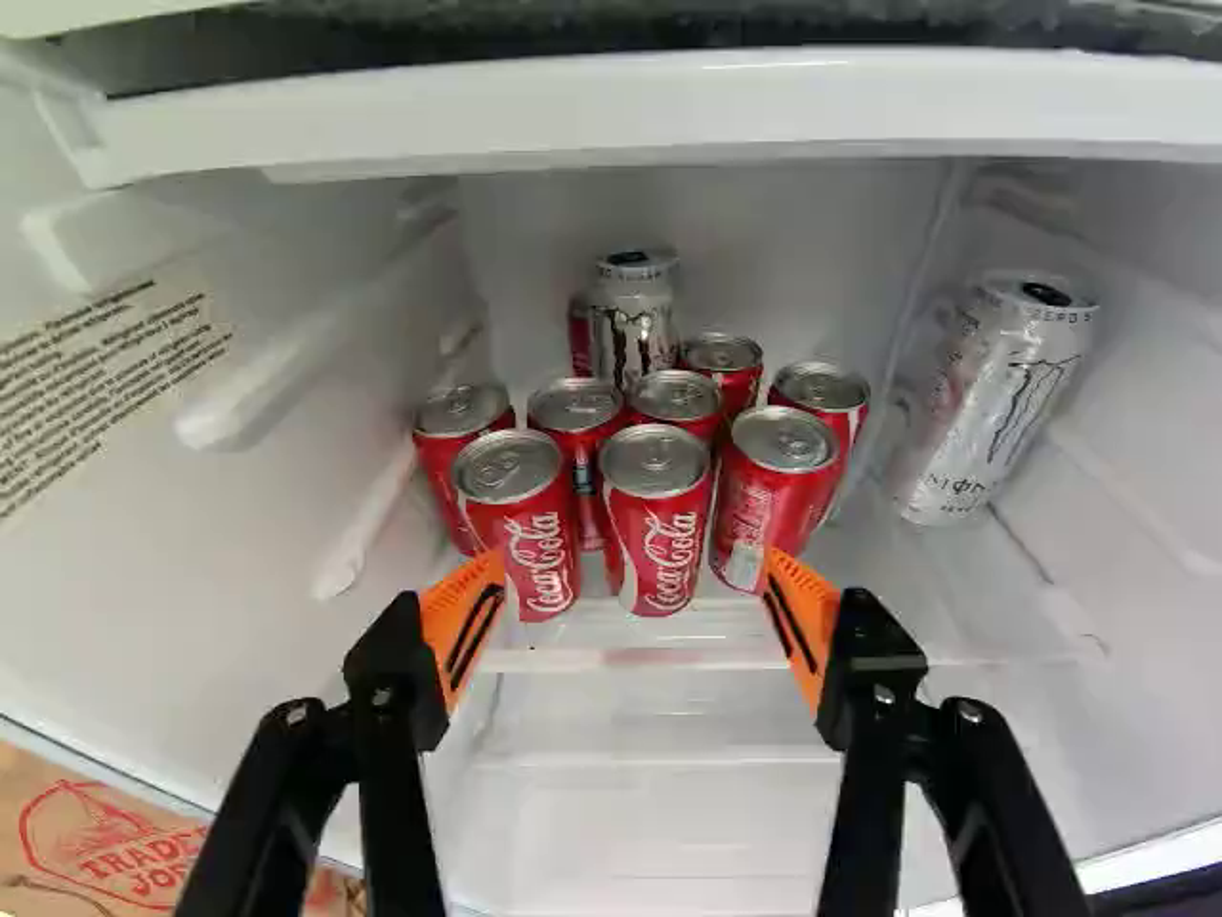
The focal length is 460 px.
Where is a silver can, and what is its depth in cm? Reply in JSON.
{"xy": [1016, 344], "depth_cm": 22.8}
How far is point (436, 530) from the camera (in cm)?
29.1
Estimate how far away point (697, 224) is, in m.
0.354
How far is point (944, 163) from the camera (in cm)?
32.4
